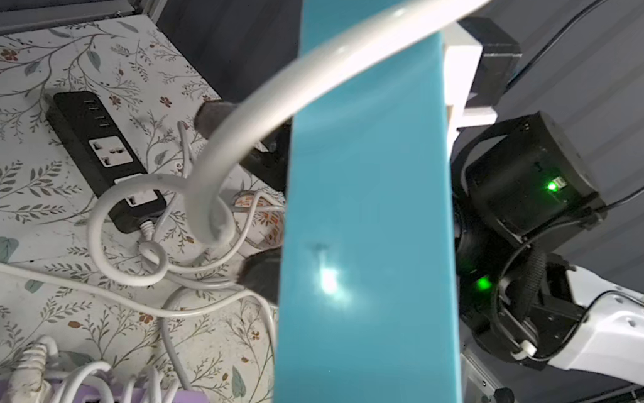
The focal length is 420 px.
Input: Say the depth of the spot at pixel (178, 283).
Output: 0.493 m
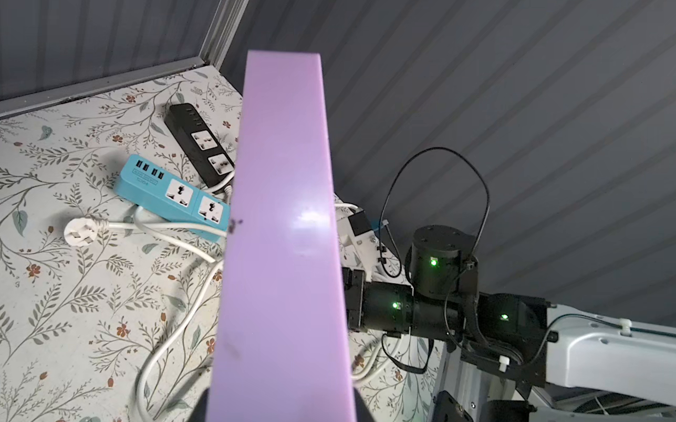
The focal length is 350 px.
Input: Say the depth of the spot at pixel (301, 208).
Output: 0.099 m
